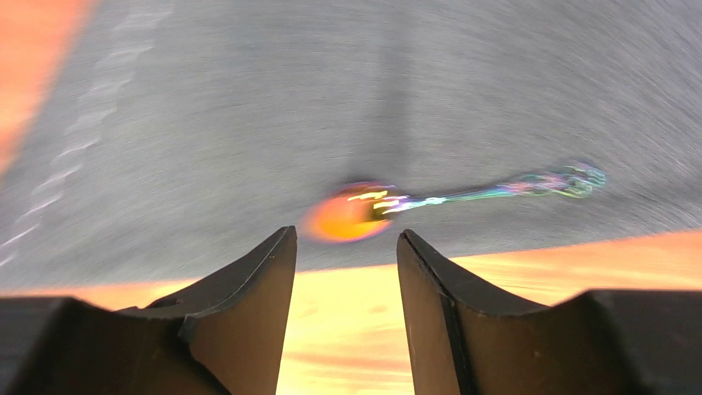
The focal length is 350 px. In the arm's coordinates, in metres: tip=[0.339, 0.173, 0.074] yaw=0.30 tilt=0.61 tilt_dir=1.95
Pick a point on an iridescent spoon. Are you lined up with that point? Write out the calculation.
Iridescent spoon: at (349, 217)
Where the gripper would land if lowered straight down: (353, 195)
Error right in the picture ≈ -0.002 m
Error up in the picture ≈ -0.014 m
Picture right, in the arm's axes = (cos(yaw), sin(yaw)) = (cos(0.30), sin(0.30)) = (0.955, 0.296)
Picture up, in the arm's axes = (-sin(yaw), cos(yaw)) = (-0.296, 0.955)
Move = error right × picture right + error up × picture up = -0.002 × (0.955, 0.296) + (-0.014) × (-0.296, 0.955) = (0.002, -0.014) m
Goal = tip + move = (0.339, 0.173) + (0.002, -0.014) = (0.341, 0.159) m
Distance to move = √(0.002² + (-0.014)²) = 0.014 m
Lined up (within 0.02 m)? 0.014 < 0.02, so yes
